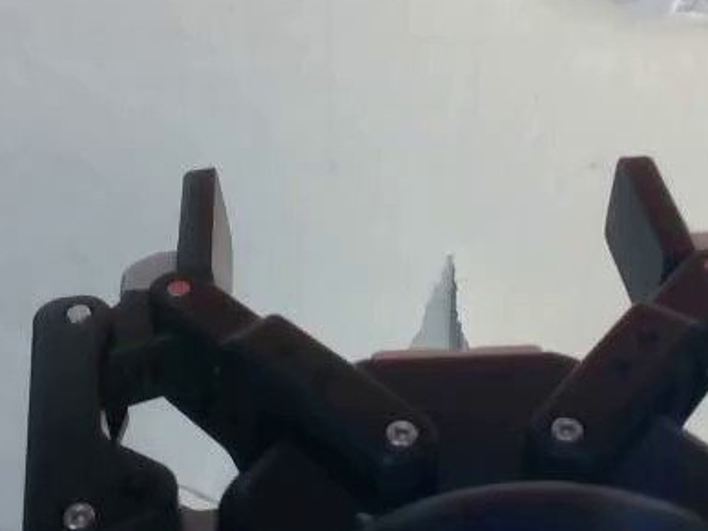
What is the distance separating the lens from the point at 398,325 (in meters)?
0.74

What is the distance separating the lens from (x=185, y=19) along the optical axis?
1.917ft

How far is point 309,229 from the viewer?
0.68 m

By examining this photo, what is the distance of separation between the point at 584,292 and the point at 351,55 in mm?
232

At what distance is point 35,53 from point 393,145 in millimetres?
203

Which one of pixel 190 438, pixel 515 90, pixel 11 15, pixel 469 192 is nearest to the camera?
pixel 11 15

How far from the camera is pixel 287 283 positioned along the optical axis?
0.71m

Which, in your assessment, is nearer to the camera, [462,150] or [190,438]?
[462,150]

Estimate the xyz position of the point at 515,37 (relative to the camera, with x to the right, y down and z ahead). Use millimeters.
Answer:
(84, -119, 600)

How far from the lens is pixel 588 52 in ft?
1.99

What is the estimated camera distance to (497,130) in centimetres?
63.9

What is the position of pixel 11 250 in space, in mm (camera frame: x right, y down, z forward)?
(-213, -9, 684)

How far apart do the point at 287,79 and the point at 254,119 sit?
0.03 metres

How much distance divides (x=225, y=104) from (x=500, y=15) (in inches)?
6.08

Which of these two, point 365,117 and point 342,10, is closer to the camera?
point 342,10

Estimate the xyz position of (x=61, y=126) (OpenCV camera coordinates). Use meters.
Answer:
(-0.165, -0.078, 0.626)

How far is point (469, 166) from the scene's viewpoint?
0.65 m

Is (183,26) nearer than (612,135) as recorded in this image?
Yes

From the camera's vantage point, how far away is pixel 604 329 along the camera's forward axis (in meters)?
0.74

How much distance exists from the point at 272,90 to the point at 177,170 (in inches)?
3.08

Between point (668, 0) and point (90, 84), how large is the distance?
0.978ft

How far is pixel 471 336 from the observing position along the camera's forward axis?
736 mm

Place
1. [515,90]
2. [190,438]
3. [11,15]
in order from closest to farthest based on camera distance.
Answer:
[11,15], [515,90], [190,438]
